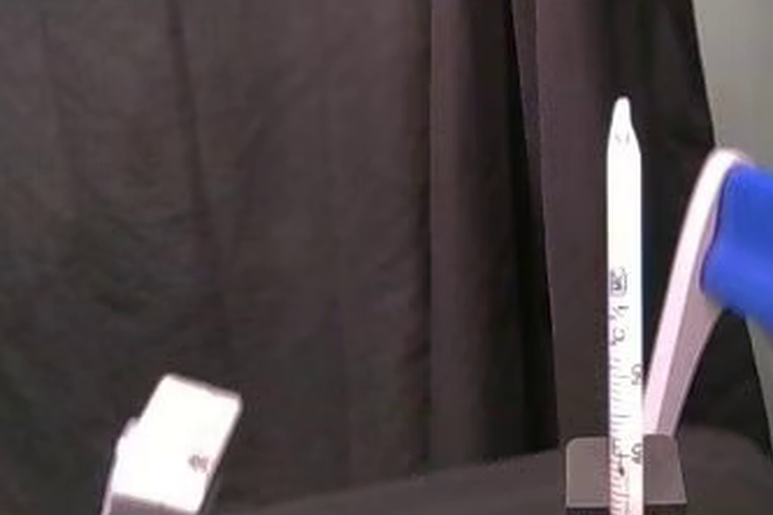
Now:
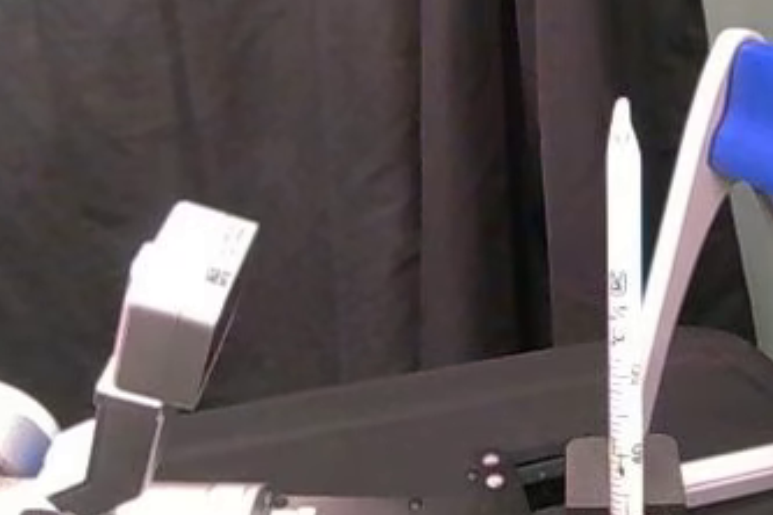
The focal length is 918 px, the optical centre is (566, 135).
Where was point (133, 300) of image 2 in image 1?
[117, 489]
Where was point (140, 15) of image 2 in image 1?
[158, 105]
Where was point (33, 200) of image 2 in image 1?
[51, 287]
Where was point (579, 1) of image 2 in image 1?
[583, 96]
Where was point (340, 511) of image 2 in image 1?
out of view
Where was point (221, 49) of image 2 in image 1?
[236, 138]
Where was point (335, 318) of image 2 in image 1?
[346, 405]
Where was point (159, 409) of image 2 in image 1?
out of view
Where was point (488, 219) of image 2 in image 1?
[497, 307]
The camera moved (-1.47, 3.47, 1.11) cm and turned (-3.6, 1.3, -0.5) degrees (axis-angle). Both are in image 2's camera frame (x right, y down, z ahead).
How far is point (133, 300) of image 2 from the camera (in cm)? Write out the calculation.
In image 1: (117, 489)
Lens distortion: small
With the camera's turn undone = (117, 489) rotated by (3.6, -1.3, 0.5) degrees = (98, 424)
Parallax in y = 424 - 300 = 124 px
Pixels from centre = 424 - 135 = 289 px
Depth = (focal length * move down - pixels from centre * move ahead) / parallax = (918 * 3.47 - 289 * 1.11) / 124 = (3185.46 - 320.79) / 124 = 2864.67 / 124 = 23.1 cm
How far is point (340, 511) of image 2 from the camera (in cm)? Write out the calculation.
In image 1: out of view, so can't triangulate
Depth by eye ~ 32.9 cm
